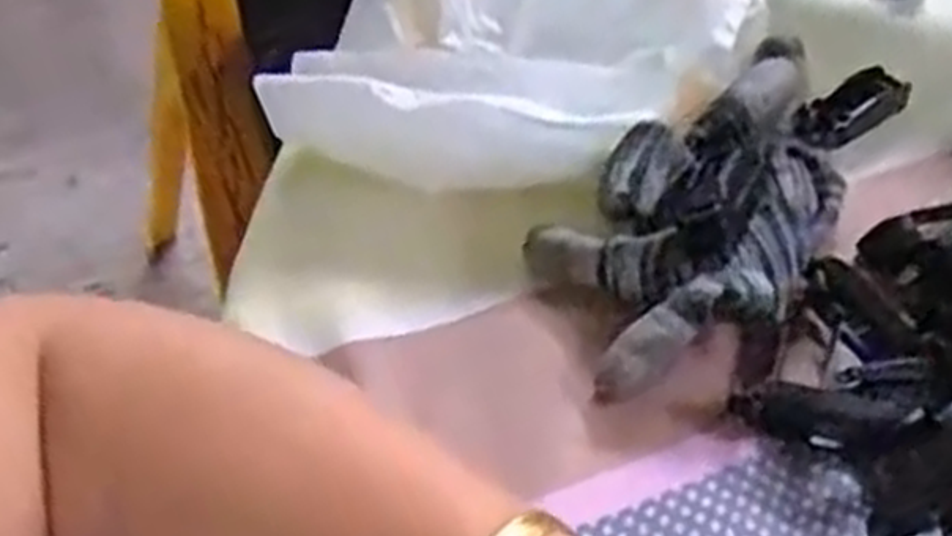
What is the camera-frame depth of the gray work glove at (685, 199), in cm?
39.2
